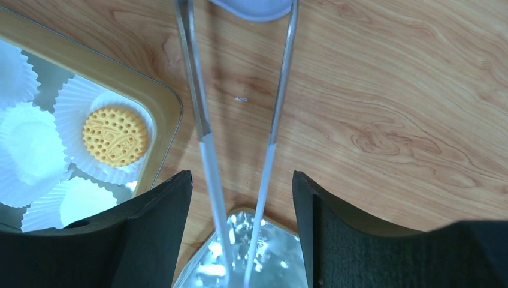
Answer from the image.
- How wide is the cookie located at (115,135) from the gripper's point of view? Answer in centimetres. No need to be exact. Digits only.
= 5
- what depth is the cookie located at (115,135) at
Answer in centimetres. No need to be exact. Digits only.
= 20
